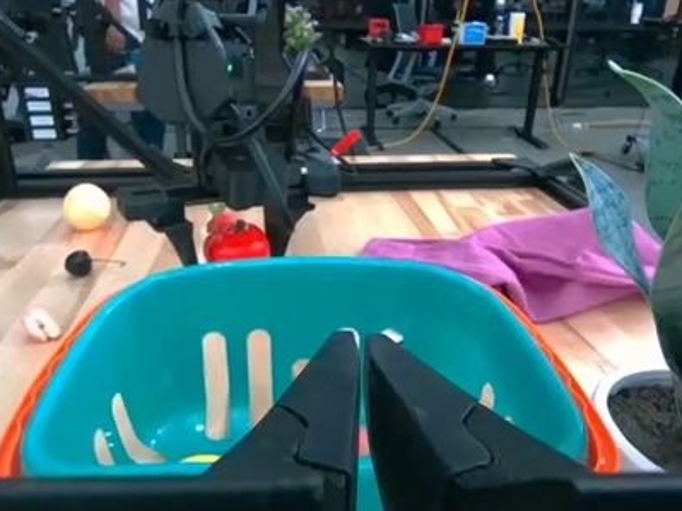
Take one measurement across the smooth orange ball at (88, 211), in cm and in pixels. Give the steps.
Actual size ≈ 5.3 cm
Opposite edges: (88, 183), (88, 229)
Size in the image = 229 - 183 = 46 px
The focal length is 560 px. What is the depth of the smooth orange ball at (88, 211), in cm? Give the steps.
Distance = focal length × actual size / size in the image = 560 × 5.3 / 46 = 64.5 cm
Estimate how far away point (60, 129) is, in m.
1.77
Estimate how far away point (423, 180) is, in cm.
78.2
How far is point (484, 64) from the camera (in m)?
4.37
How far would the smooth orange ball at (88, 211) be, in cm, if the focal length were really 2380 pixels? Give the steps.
Distance = focal length × actual size / size in the image = 2380 × 5.3 / 46 = 274.2 cm
